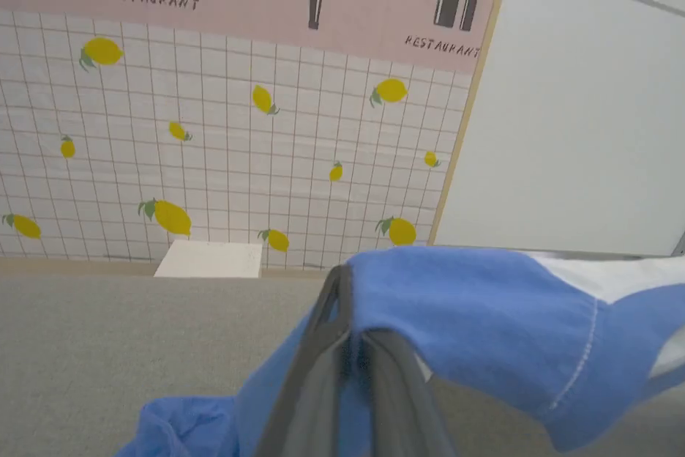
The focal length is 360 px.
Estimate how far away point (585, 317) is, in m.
0.112
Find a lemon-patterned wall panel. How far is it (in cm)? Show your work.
Location: (167, 146)
Opposite edges: (151, 260), (173, 29)
Apparent size = sqrt((173 - 151)^2 + (260 - 29)^2) = 232 px
True size ≈ 53.5 cm
Depth = focal length * true size / apparent size = 360 * 53.5 / 232 = 83.0 cm
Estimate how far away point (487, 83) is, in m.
0.978
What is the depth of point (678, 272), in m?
0.151
